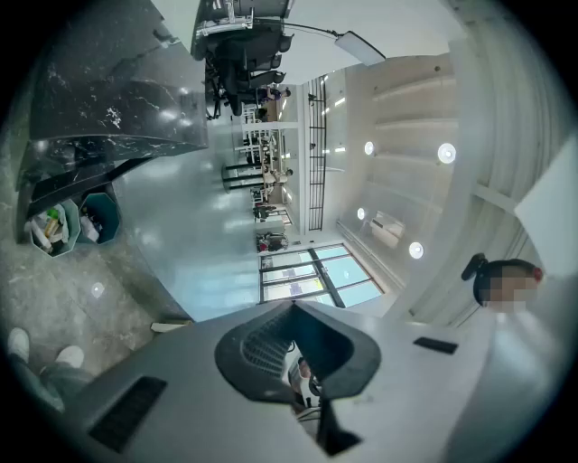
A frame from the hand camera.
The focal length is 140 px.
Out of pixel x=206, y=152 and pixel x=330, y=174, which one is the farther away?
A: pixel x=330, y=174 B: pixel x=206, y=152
A
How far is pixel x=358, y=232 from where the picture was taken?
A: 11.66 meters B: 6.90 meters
B
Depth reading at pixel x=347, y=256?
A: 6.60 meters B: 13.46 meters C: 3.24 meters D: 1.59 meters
A
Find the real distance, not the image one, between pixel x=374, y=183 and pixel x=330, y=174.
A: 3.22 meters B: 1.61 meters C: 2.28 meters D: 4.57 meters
C
